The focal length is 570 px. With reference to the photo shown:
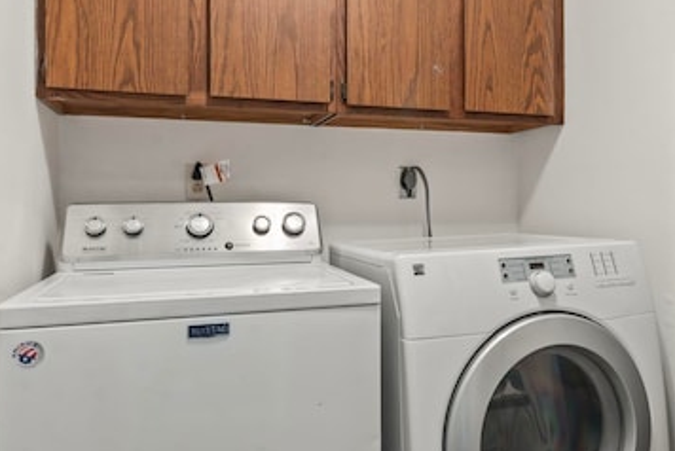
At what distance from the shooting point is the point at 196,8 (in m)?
1.58

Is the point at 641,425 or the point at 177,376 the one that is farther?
the point at 641,425

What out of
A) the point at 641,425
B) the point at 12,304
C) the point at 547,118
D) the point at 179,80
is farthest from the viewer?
the point at 547,118

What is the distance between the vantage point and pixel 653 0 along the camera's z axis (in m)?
1.46

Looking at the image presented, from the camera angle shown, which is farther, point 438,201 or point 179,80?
point 438,201

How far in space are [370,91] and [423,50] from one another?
0.74ft

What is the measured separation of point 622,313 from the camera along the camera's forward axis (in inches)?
53.8

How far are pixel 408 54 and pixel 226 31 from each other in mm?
539

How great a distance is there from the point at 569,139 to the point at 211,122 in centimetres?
120

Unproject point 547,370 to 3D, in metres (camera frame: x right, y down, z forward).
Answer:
(0.52, 0.36, 1.37)

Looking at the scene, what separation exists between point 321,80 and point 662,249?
1.07 meters

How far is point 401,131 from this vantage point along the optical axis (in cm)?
206

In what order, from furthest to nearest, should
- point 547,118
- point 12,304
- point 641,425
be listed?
point 547,118 → point 641,425 → point 12,304

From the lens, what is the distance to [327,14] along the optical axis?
1655 mm

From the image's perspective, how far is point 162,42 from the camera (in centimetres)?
156

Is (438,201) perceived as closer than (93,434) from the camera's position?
No

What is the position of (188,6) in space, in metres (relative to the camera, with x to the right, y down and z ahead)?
(-0.40, -0.60, 1.57)

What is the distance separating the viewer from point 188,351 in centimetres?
113

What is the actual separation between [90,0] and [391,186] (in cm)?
109

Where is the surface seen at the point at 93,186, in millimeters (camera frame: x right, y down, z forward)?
(-735, -124, 1837)

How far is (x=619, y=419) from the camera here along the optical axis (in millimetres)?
1368

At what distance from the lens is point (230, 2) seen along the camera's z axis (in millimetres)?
1594

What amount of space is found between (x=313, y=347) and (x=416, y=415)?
271 mm
